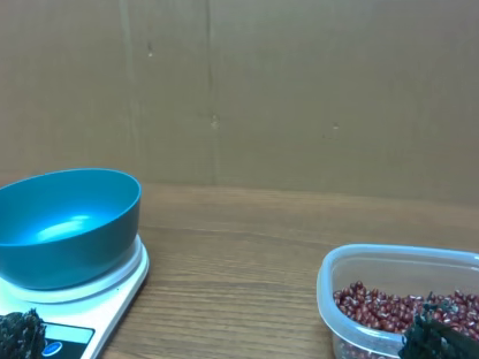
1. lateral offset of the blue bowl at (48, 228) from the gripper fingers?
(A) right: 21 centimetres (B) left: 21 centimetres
B
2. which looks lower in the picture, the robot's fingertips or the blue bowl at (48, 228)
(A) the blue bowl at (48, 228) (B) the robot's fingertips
B
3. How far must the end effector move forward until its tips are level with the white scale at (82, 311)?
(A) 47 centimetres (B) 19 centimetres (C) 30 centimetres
B
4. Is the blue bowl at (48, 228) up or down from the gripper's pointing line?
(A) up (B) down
B
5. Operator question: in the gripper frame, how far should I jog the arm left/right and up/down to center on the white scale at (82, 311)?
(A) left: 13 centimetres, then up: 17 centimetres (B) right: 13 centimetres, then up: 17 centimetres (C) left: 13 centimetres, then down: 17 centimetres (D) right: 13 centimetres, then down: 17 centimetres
C
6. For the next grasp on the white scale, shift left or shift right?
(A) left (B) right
A
